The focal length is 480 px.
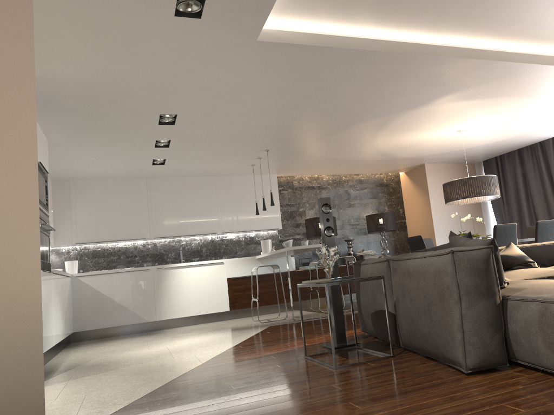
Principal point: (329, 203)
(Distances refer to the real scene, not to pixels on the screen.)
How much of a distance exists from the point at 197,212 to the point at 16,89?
6245 millimetres

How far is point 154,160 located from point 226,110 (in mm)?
2402

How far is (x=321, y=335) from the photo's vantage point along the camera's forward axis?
4.75 m

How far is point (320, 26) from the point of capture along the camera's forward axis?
404 centimetres

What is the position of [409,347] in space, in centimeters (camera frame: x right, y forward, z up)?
(56, 336, -102)

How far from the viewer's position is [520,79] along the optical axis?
17.5 feet

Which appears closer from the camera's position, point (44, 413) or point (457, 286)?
point (44, 413)

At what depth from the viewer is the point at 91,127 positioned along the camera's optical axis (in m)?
5.32

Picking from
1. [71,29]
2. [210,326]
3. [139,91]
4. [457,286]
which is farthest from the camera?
[210,326]

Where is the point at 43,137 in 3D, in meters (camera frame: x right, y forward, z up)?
(-3.19, 5.31, 0.73)

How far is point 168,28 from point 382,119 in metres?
3.33

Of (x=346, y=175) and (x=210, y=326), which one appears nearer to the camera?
(x=210, y=326)

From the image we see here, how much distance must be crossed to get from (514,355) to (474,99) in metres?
3.91

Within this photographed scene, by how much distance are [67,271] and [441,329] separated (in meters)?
6.60

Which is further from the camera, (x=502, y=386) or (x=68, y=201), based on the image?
(x=68, y=201)

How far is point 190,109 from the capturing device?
5.12 meters

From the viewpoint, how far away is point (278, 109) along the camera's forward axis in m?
5.41

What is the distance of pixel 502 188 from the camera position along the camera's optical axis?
9.70 metres

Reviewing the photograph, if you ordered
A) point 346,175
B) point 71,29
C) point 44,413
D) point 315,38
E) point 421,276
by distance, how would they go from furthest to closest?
point 346,175 → point 315,38 → point 71,29 → point 421,276 → point 44,413

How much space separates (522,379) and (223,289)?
6.13 meters

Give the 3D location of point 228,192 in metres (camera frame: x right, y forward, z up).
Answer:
(-1.81, 8.50, 0.19)

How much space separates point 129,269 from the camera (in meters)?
7.36

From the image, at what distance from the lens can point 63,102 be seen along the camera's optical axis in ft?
15.0
